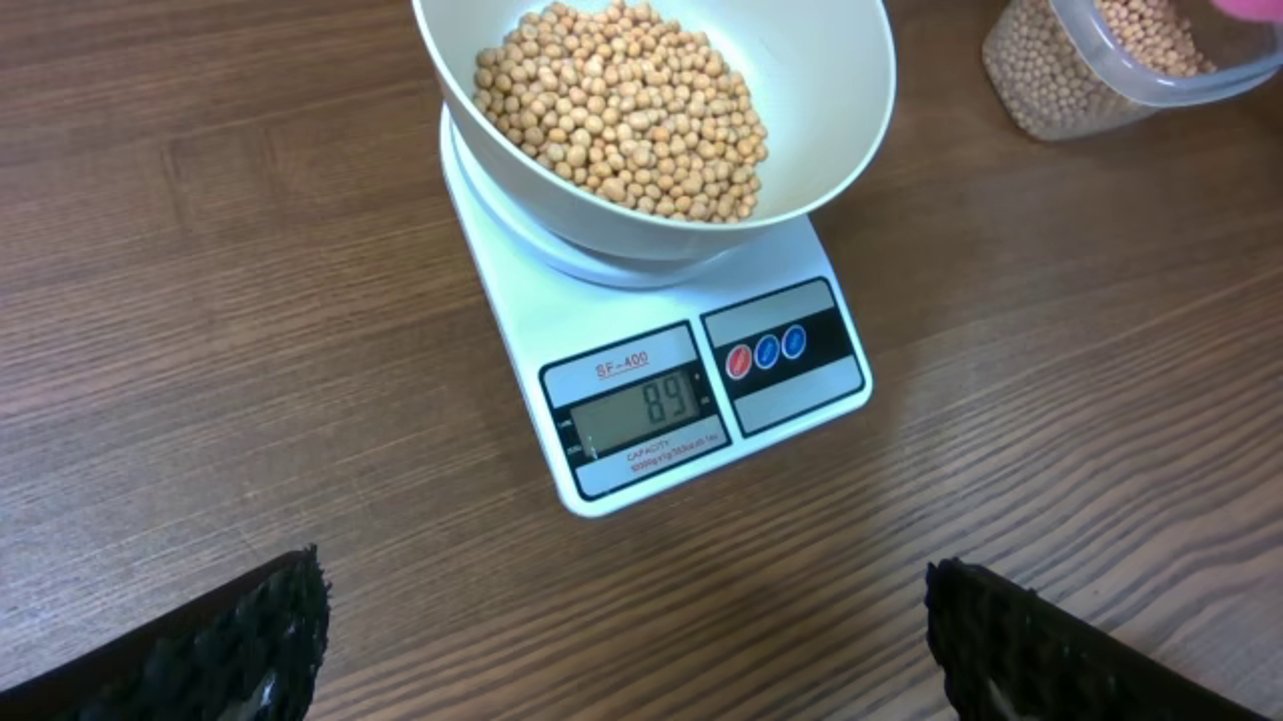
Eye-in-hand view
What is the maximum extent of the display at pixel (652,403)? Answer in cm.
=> around 4.9 centimetres
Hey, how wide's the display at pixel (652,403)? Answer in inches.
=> About 0.8 inches.
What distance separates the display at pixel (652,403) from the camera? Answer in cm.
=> 26.0 centimetres, roughly.
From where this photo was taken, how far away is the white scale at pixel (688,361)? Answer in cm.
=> Somewhere near 26.8 centimetres.
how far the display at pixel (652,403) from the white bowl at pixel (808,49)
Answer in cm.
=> It comes to 15.7 centimetres.
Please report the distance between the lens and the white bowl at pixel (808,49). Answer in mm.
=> Estimated at 263 millimetres.
